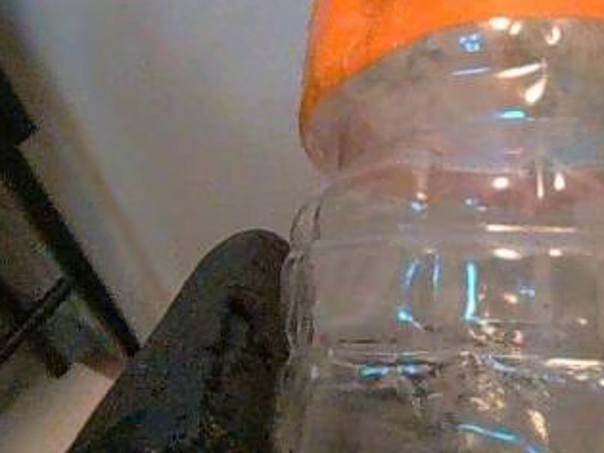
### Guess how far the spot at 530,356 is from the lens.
approximately 2.6 in

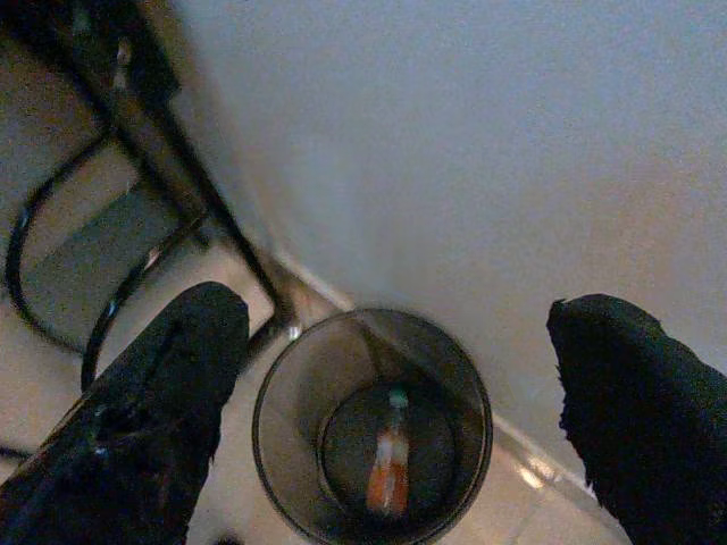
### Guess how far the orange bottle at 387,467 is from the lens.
approximately 24.6 in

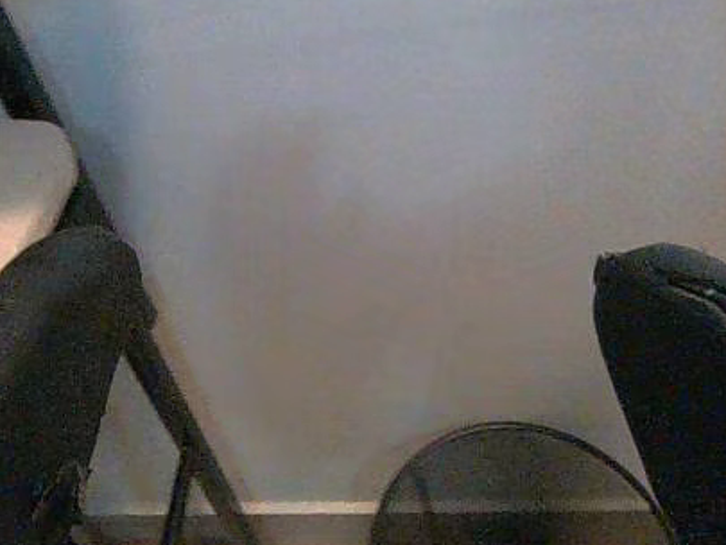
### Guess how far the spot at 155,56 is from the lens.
approximately 16.5 in

